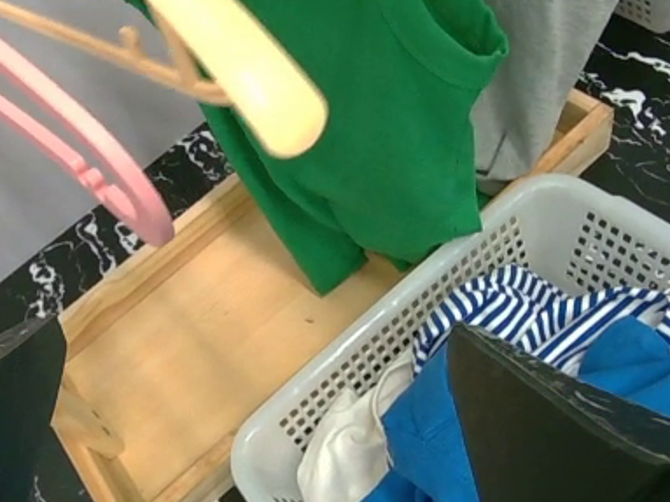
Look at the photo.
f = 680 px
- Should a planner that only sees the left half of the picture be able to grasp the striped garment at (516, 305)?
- no
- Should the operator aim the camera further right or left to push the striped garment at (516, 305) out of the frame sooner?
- left
